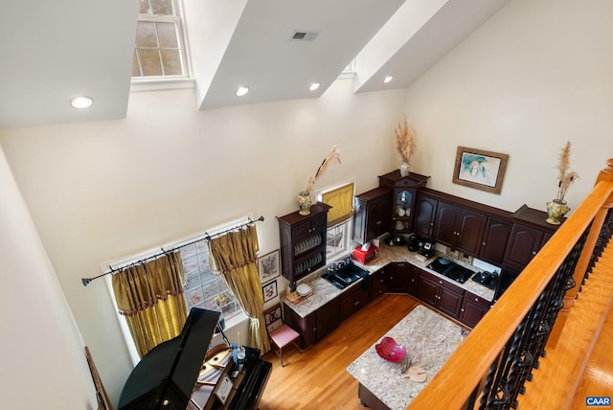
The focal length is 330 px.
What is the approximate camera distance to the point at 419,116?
237 inches

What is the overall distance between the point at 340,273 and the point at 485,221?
2.58 m

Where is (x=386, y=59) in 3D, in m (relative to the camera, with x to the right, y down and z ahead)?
(1.10, -2.00, 4.52)

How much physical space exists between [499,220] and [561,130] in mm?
1514

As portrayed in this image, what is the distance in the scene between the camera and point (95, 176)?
3.16 meters

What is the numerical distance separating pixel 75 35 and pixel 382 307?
601 centimetres

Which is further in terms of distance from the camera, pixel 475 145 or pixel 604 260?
pixel 475 145

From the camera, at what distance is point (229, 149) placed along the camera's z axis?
4082 mm

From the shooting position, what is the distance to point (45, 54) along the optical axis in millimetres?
2076

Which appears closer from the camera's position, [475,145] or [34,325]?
[34,325]

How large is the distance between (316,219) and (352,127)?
5.55 ft

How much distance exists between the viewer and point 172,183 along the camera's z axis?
3697 millimetres

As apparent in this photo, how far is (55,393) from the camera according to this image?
1.28 metres

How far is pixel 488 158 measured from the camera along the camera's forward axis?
5.32 meters

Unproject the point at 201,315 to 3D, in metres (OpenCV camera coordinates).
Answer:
(-1.14, 1.20, 3.55)

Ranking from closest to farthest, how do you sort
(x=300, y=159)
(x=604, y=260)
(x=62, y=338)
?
(x=62, y=338)
(x=604, y=260)
(x=300, y=159)

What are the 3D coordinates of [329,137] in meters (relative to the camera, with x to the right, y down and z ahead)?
(0.36, -1.07, 5.18)

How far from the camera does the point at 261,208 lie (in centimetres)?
467

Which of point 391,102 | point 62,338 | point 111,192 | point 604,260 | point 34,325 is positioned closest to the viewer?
point 34,325

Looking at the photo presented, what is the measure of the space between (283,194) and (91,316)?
2.75 m

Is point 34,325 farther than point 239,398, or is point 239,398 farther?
point 239,398

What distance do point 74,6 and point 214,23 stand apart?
135 cm

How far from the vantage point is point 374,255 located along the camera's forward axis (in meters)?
6.38
